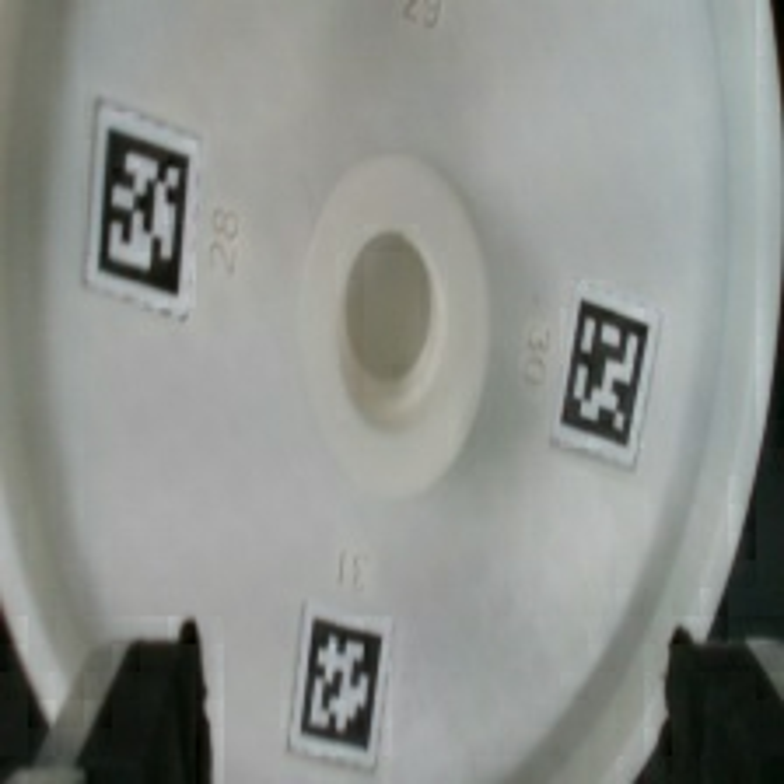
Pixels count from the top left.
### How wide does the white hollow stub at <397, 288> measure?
Somewhere near 1.7 inches.

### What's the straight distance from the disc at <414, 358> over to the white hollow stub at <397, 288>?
Around 0.5 inches.

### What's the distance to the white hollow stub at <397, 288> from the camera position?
5.6 inches from the camera.

